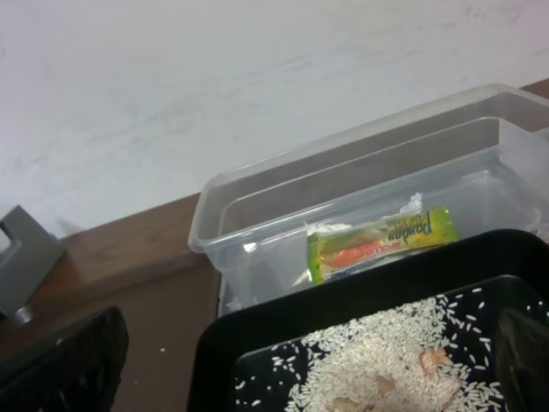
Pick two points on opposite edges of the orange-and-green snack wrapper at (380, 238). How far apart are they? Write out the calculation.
True size: about 13.7 cm
Opposite edges: (308, 261), (450, 216)
Apparent size = sqrt((450 - 308)^2 + (261 - 216)^2) = 149 px
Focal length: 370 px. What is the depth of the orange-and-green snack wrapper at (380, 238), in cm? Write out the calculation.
Distance from the camera = focal length * true size / apparent size = 370 * 13.7 / 149 = 34.0 cm
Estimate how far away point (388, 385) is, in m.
0.254
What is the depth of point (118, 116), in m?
0.553
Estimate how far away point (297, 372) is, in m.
0.286
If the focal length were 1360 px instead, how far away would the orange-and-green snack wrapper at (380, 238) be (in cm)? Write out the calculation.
Distance from the camera = focal length * true size / apparent size = 1360 * 13.7 / 149 = 125.0 cm
